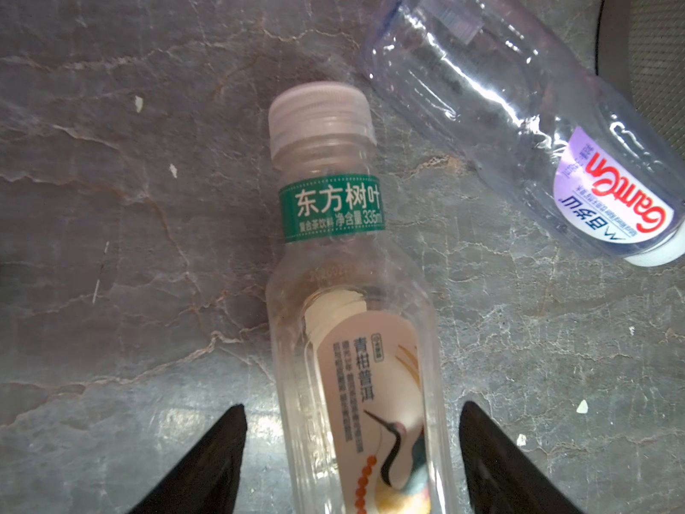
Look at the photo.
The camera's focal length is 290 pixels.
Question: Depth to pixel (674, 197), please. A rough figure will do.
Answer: 120 mm

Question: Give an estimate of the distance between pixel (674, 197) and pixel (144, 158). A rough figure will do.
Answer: 231 mm

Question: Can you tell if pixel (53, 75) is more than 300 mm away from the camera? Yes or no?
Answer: no

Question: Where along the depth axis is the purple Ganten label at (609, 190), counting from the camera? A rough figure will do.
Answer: 115 mm

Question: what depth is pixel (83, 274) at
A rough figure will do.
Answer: 126 mm

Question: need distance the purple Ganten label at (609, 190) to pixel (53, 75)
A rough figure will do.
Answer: 232 mm

